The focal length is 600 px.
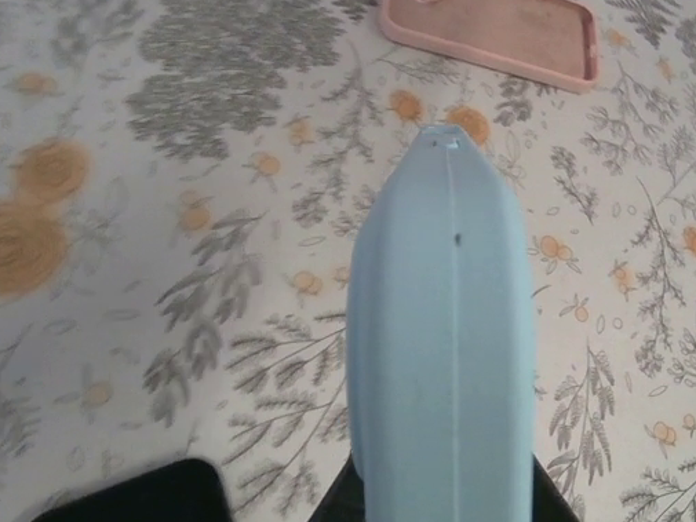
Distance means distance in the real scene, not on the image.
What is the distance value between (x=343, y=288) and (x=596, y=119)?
21.2cm

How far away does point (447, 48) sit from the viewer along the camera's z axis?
36.4cm

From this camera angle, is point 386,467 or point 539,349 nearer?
point 386,467

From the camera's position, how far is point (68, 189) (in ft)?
0.972

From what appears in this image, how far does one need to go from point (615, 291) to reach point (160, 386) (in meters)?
0.242

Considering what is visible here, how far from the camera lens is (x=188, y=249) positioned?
0.294 m

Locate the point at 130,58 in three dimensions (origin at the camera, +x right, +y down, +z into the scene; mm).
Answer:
(-114, -108, 330)

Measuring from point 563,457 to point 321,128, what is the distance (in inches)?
8.43

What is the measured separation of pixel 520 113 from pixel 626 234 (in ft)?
0.331

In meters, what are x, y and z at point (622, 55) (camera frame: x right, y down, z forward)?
(0.199, -0.149, 0.405)

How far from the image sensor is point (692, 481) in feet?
0.954

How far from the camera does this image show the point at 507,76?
37.6 cm

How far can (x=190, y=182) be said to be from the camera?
30.8 cm

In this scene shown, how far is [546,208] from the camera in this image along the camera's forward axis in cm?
34.1

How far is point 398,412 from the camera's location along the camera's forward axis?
0.070 meters

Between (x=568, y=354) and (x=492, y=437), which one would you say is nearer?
(x=492, y=437)

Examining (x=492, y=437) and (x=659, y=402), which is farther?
(x=659, y=402)
